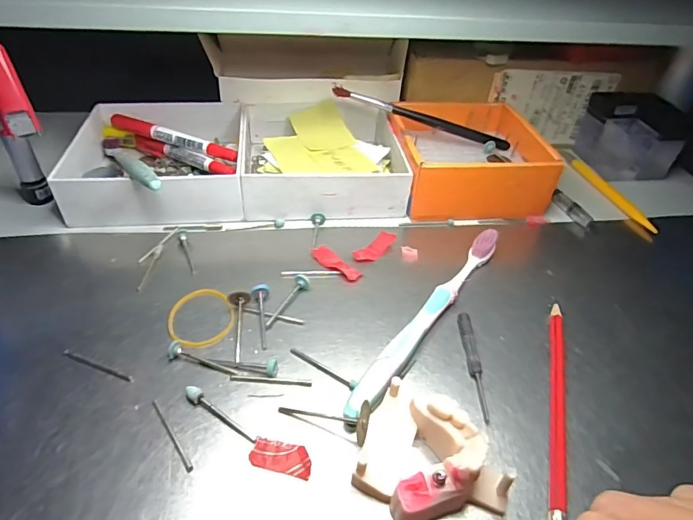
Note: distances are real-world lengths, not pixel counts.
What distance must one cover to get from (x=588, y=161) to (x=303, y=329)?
36.0 centimetres

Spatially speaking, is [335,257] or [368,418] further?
[335,257]

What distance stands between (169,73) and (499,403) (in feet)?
1.688

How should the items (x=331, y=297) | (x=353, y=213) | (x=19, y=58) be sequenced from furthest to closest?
1. (x=19, y=58)
2. (x=353, y=213)
3. (x=331, y=297)

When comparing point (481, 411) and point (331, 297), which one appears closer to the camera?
point (481, 411)

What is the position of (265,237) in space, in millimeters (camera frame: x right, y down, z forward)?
(-62, -17, 349)

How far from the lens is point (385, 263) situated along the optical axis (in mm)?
328

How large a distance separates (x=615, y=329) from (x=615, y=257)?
8.7 cm

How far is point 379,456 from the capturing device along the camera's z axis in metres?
0.212

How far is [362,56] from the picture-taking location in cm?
48.7

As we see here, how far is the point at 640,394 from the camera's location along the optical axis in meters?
0.255

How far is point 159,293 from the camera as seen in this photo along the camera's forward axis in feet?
0.959

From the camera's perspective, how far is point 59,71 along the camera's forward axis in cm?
48.2

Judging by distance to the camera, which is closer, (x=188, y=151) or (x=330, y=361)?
(x=330, y=361)

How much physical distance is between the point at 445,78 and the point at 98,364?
0.368 metres

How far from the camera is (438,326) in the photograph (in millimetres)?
284

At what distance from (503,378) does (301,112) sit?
30.7 centimetres

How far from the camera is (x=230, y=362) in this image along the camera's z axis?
0.835 ft

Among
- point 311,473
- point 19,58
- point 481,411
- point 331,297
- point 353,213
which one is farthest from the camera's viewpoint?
point 19,58

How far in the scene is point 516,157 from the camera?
1.339 feet

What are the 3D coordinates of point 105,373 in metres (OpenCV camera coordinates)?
(-0.129, 0.061, 0.245)

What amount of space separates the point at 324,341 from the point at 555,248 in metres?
0.205

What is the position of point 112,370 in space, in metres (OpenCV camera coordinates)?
(-0.126, 0.060, 0.247)
